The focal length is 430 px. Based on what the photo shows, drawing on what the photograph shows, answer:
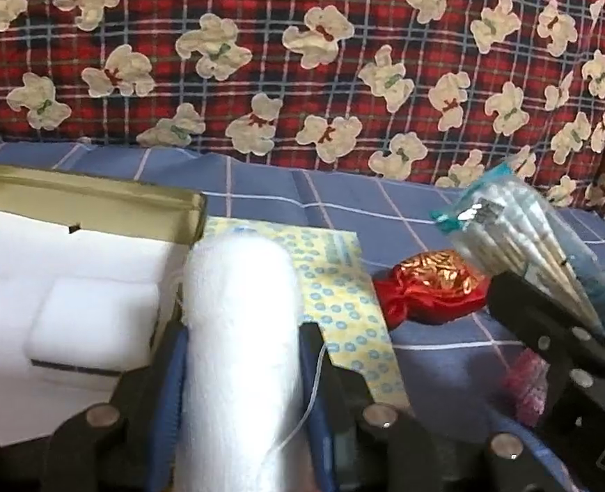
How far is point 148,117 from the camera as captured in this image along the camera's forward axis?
1.386ft

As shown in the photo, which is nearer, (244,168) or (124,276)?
(124,276)

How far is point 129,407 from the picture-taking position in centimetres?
7.9

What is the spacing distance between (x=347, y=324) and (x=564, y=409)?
0.346 ft

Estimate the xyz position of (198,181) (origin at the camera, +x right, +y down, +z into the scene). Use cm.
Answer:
(-10.0, -6.2, 39.8)

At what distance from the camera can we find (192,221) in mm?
268

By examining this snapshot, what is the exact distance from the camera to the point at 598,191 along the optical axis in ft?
1.986

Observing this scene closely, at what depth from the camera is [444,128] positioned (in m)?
0.512

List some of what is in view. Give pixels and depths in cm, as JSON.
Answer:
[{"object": "rolled white towel", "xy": [239, 371], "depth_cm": 9.7}, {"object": "flat white sponge", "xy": [94, 323], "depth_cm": 17.4}, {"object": "yellow tissue pack", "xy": [344, 309], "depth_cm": 18.7}]

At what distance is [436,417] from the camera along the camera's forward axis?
0.687ft

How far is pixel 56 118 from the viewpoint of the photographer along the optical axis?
1.298 ft

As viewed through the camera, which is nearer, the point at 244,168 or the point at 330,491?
the point at 330,491

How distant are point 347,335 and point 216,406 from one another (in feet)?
0.296

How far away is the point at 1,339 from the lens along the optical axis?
6.92 inches

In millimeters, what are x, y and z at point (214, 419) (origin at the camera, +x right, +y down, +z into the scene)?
(-19, 39, 89)

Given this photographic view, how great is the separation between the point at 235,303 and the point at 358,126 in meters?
0.420

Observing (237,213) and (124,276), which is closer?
(124,276)

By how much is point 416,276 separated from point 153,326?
0.558 feet
